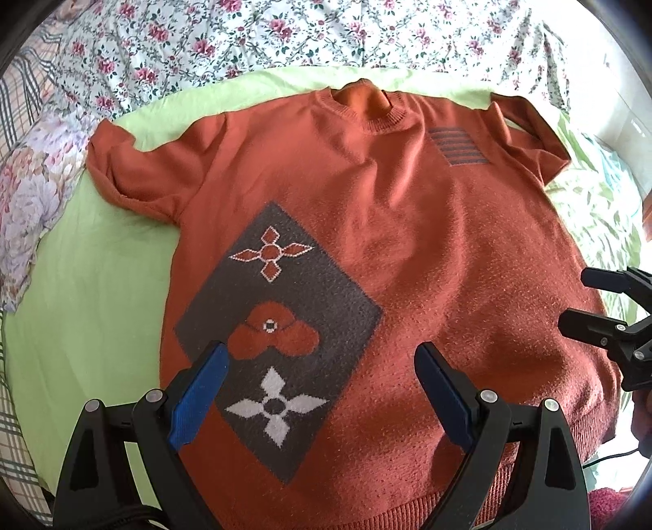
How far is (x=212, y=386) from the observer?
0.09m

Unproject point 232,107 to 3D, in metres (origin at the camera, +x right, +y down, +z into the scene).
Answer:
(-0.155, -0.291, 0.346)

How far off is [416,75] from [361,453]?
2.000 feet

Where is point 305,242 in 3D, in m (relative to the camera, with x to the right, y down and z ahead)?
(-0.016, -0.030, 0.237)

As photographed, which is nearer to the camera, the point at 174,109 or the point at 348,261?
the point at 348,261

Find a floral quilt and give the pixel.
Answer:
(244, 36)

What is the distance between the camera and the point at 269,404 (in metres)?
0.17

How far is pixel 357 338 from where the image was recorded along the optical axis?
7.50 inches

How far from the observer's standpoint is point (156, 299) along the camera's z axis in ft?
0.74

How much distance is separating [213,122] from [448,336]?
391mm

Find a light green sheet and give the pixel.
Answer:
(102, 285)

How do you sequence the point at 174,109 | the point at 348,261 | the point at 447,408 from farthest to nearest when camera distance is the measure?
the point at 174,109
the point at 348,261
the point at 447,408

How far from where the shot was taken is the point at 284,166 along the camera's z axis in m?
0.27

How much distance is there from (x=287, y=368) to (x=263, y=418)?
44mm

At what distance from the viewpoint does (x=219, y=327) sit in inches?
7.63

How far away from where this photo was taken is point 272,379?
176 mm

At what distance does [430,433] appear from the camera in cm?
15.0

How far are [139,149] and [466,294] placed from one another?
0.53m

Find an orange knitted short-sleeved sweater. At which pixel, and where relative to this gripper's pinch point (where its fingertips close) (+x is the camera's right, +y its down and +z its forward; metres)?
(407, 244), offset (0.084, -0.064, 0.105)

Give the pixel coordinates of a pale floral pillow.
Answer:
(32, 195)

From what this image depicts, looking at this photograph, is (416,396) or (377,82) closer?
(416,396)
